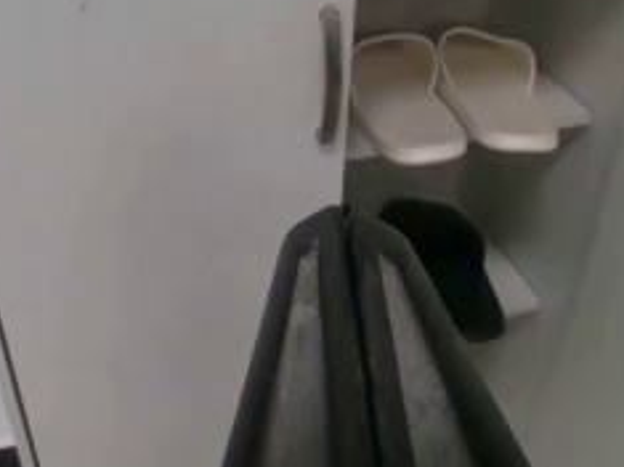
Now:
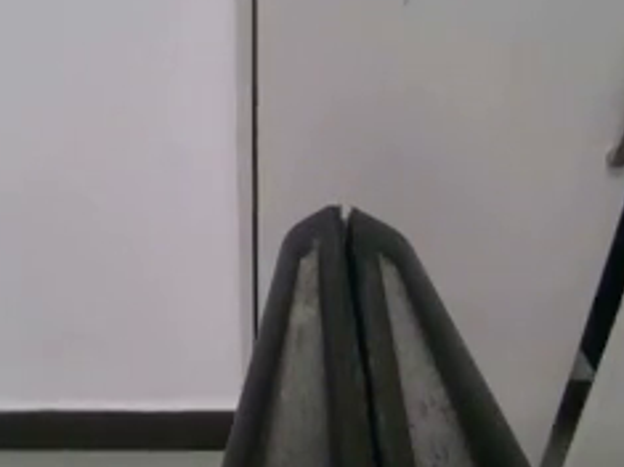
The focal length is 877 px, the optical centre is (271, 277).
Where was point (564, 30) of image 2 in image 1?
[246, 20]
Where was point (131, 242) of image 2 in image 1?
out of view
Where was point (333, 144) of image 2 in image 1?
[40, 162]
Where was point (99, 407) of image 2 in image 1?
out of view
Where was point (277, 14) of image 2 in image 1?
out of view
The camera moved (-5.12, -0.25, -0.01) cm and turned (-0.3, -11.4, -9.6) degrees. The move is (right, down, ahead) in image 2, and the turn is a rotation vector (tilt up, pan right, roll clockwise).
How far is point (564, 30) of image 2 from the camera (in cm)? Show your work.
Match in image 1: (246, 20)
Lens distortion: small
With the camera's turn undone = (246, 20) rotated by (0.3, 11.4, 9.6) degrees = (466, 24)
Disparity in x = 466 - 564 = -98 px
Pixels from centre = 466 - 271 = 195 px
Depth = (focal length * move right - pixels from centre * move ahead) / disparity = (877 * (-5.12) - 195 * (-0.01)) / (-98) = (-4490.24 - (-1.95)) / (-98) = -4488.29 / (-98) = 45.8 cm
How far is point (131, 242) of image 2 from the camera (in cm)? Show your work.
Match in image 1: out of view, so can't triangulate
Depth by eye: about 86.2 cm
